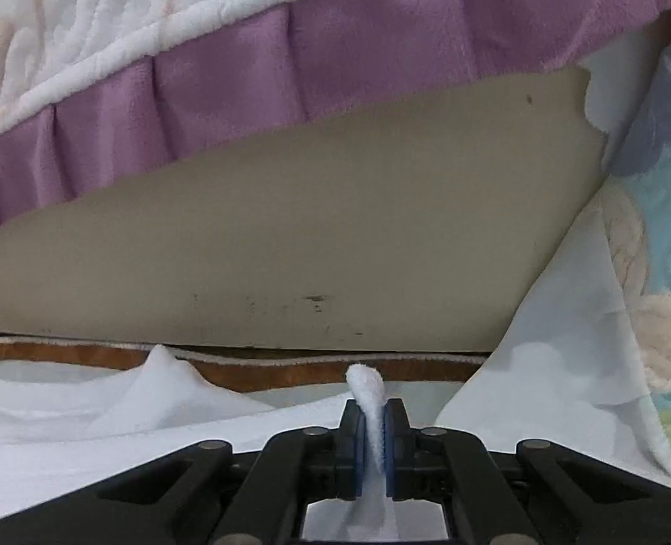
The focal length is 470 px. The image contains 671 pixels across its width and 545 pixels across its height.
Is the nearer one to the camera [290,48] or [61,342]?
[290,48]

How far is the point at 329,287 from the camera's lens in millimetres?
245

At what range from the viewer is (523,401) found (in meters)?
0.207

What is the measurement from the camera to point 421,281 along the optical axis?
0.238 metres

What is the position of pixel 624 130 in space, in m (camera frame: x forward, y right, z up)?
(0.175, 0.127, 0.066)

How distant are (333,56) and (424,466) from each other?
12.5cm

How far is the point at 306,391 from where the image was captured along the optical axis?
0.247m

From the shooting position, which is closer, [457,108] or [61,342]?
[457,108]

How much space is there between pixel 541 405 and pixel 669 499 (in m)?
0.159

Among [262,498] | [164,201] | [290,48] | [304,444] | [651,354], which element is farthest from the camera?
[164,201]

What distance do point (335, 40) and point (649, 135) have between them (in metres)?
0.133

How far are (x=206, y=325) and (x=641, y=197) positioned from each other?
0.235m

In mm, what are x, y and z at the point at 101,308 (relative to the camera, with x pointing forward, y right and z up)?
(263, -144, -20)

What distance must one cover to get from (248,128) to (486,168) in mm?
106

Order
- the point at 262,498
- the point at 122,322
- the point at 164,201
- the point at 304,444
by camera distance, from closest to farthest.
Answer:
the point at 262,498
the point at 304,444
the point at 164,201
the point at 122,322

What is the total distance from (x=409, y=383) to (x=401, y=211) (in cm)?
9.4

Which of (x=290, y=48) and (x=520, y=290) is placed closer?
(x=290, y=48)

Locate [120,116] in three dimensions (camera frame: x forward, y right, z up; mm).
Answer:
(170, -88, 64)

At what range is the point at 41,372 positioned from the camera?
0.258 metres

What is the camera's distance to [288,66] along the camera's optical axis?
147mm

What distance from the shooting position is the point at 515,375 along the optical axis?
0.216 meters

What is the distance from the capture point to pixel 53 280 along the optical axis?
10.00 inches

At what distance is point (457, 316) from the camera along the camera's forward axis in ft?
0.813
